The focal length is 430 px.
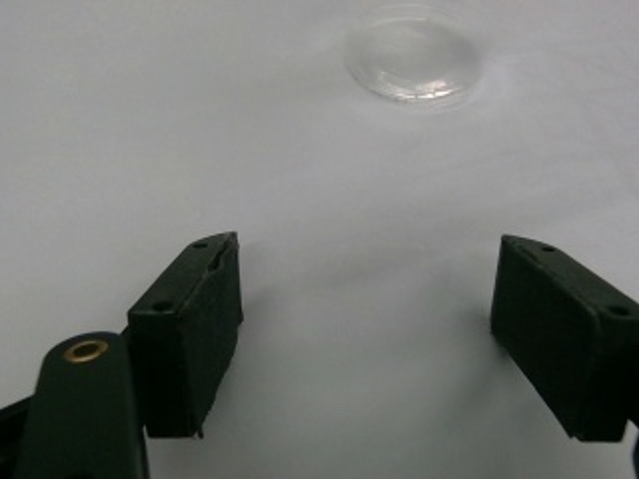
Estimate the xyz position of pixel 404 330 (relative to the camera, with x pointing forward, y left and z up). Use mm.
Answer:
(161, -32, -34)

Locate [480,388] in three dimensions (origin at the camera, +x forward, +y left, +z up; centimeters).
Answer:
(15.1, -5.7, -5.2)

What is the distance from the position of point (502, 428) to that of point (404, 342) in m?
0.042

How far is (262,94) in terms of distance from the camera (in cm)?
21.6

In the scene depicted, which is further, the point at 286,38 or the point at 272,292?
the point at 286,38

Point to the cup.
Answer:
(414,66)

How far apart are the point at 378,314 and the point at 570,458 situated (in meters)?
0.077

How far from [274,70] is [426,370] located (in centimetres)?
16.3

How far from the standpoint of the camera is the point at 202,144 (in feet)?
0.662

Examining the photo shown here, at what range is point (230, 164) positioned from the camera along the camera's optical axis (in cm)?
19.6

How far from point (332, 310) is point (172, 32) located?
7.00 inches

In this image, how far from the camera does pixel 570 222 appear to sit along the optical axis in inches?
7.45

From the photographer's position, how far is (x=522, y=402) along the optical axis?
0.148 m

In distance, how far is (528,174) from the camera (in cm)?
20.7

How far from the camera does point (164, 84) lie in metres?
0.218

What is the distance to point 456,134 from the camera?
21.3 cm

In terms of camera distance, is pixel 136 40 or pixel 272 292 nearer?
pixel 272 292
